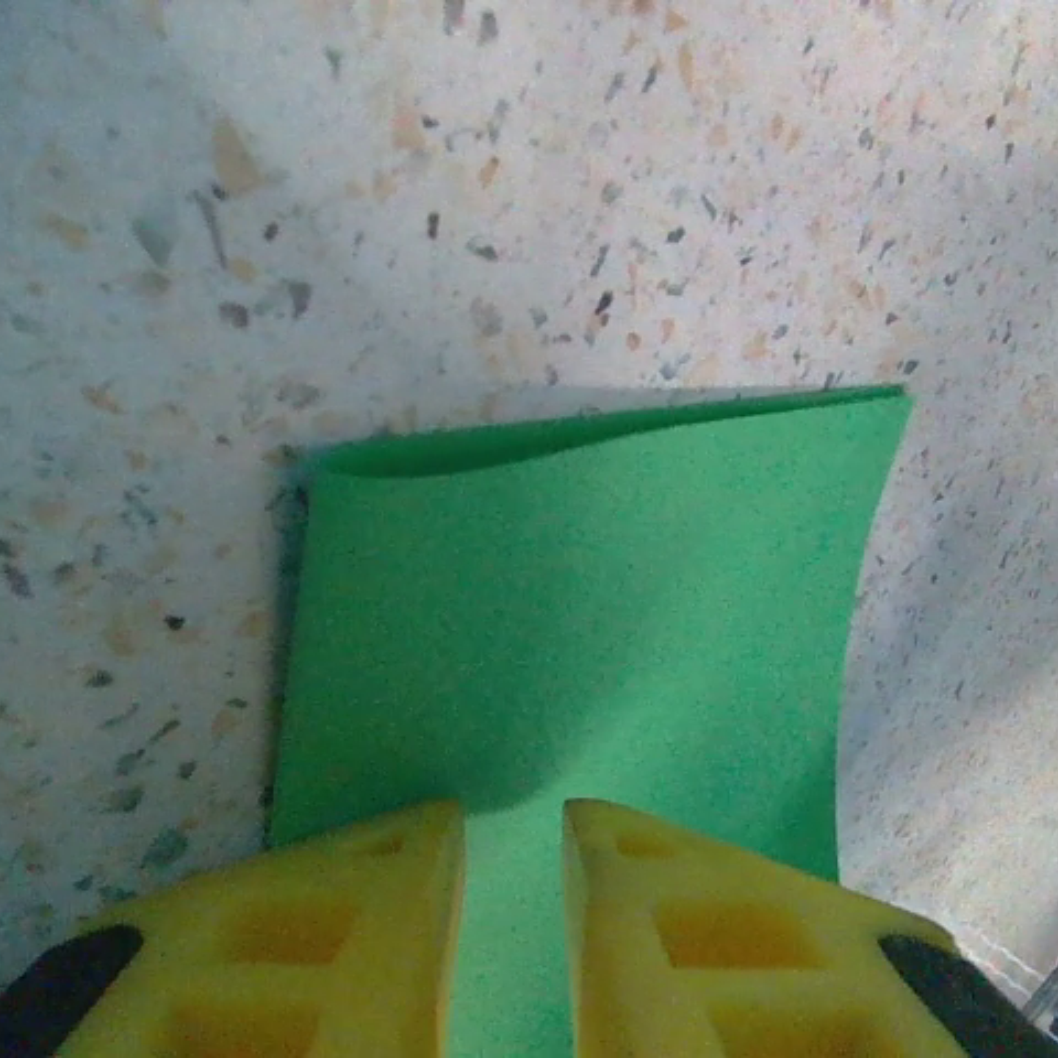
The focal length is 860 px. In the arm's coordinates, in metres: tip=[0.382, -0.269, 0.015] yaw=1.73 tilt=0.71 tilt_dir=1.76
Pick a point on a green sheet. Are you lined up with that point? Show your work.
Green sheet: at (569, 607)
Going straight down, the gripper lands at: (485, 824)
Error right in the picture ≈ 0.010 m
Error up in the picture ≈ 0.025 m
Picture right, in the arm's axes = (cos(yaw), sin(yaw)) = (cos(1.73), sin(1.73)) = (-0.159, 0.987)
Picture up, in the arm's axes = (-sin(yaw), cos(yaw)) = (-0.987, -0.159)
Move = error right * picture right + error up * picture up = 0.010 * (-0.159, 0.987) + 0.025 * (-0.987, -0.159) = (-0.026, 0.006) m
Target = tip + move = (0.382, -0.269) + (-0.026, 0.006) = (0.356, -0.263) m
Length of the move = sqrt((-0.026)^2 + 0.006^2) = 0.027 m
Lined up (within 0.02 m)? 0.027 >= 0.02, so no
